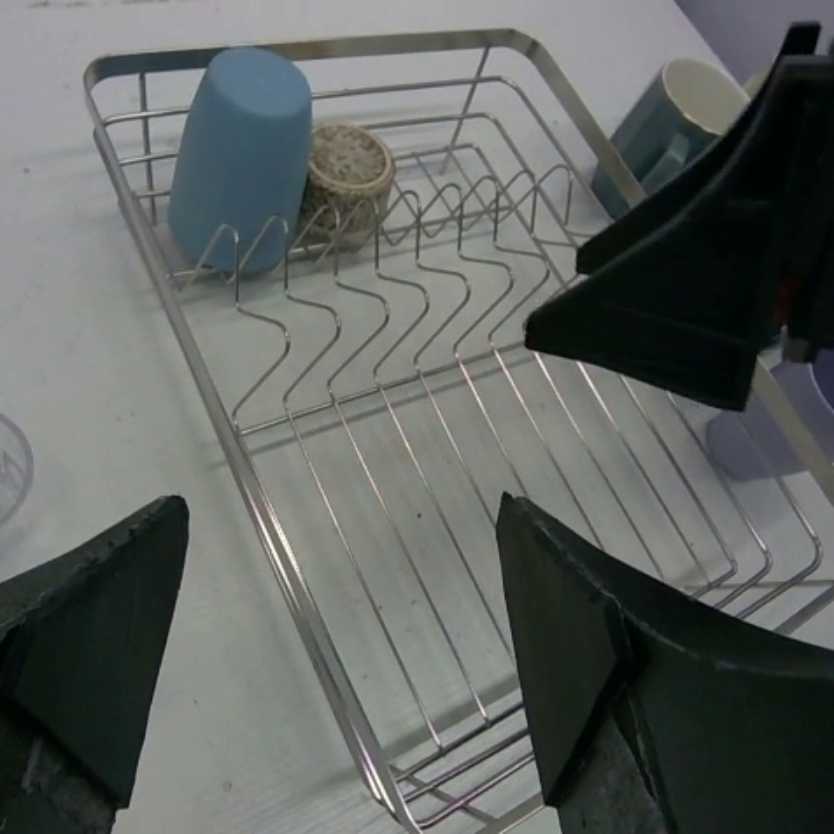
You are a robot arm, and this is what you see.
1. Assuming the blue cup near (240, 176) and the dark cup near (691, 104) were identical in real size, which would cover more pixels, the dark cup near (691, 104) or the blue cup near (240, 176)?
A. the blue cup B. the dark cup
A
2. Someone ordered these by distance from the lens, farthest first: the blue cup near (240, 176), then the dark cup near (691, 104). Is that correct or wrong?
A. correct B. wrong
B
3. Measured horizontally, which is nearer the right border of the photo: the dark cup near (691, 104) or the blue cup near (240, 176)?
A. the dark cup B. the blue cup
A
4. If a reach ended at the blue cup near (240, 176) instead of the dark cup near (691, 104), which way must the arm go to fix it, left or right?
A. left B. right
B
